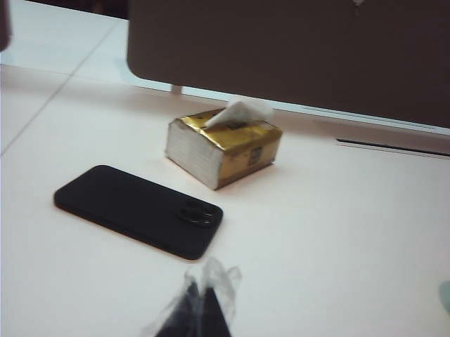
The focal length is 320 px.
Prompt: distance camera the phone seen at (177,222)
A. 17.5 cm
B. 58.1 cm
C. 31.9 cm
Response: C

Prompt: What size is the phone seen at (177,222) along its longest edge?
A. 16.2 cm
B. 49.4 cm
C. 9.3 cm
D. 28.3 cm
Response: A

